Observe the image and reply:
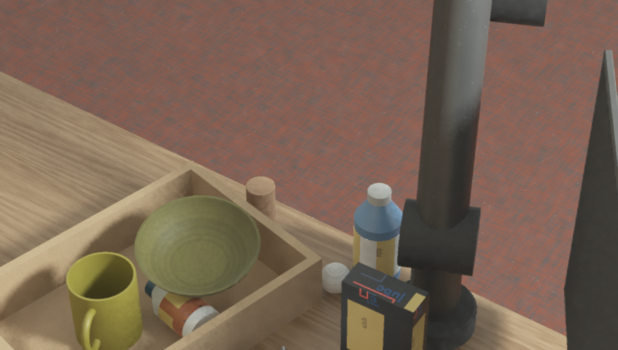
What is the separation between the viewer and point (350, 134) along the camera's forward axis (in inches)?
124.46

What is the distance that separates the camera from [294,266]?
164.0cm

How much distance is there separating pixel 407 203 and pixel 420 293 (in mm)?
134

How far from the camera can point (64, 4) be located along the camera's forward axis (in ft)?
11.81

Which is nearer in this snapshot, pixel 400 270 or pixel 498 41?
pixel 400 270

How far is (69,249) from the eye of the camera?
169.4 centimetres

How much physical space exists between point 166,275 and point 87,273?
0.10m

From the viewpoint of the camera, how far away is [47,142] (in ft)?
6.39

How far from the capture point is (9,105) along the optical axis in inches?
79.41

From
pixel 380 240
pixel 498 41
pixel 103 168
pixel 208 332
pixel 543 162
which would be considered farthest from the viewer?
pixel 498 41

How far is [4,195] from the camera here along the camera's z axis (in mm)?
1859

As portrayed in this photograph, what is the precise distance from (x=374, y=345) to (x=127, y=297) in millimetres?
304

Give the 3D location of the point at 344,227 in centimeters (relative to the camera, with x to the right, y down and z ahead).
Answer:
(7.8, 11.5, 291.3)

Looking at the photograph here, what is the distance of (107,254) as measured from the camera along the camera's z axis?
162.7 cm

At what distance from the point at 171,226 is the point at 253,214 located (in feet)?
0.36

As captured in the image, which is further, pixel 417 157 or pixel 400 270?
pixel 417 157

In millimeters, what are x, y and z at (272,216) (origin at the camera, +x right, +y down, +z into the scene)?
(-50, 56, 1795)

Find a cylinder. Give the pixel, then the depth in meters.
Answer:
[261, 195], 1.762 meters

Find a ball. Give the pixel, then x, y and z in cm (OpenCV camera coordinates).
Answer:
(334, 277), at (3.2, 13.0, 168.2)
